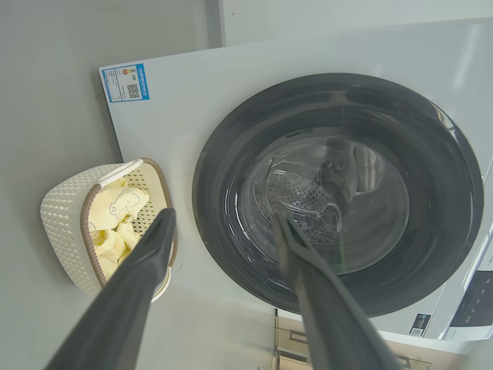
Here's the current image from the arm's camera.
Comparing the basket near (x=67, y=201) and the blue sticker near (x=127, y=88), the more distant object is the blue sticker.
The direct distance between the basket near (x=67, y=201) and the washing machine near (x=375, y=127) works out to 0.493 metres.
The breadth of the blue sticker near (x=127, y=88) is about 0.065 metres.
